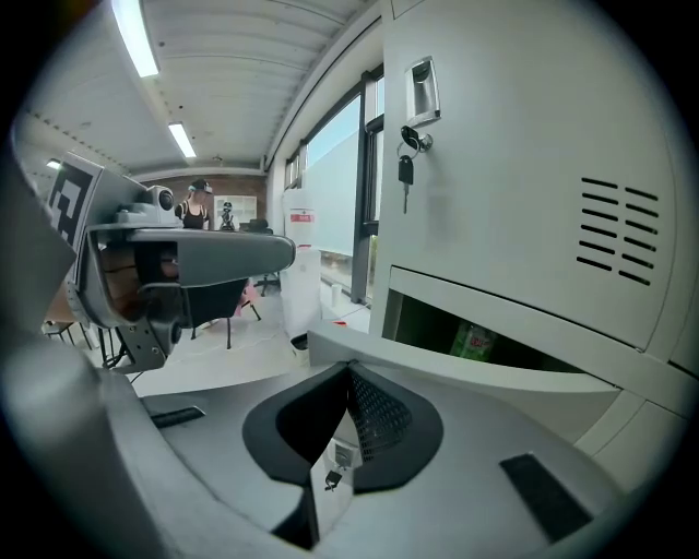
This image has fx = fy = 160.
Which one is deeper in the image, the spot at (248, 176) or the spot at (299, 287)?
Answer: spot at (248, 176)
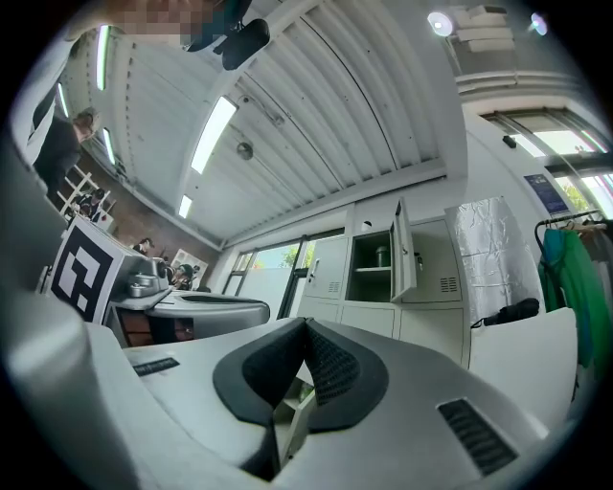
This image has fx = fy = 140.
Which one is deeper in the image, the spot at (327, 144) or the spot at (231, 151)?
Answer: spot at (231, 151)
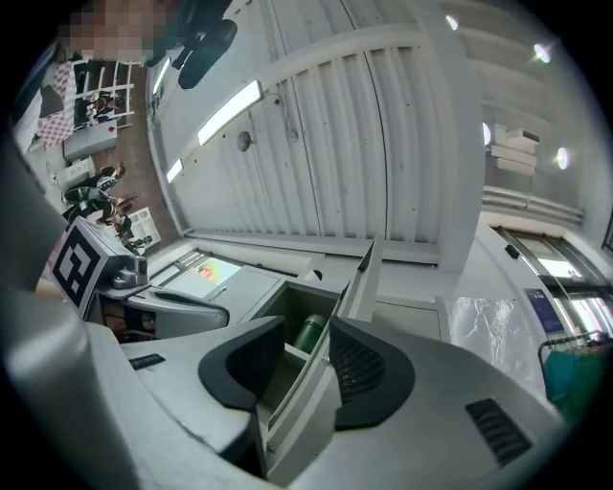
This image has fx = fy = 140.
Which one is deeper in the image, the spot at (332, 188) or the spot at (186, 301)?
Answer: spot at (332, 188)
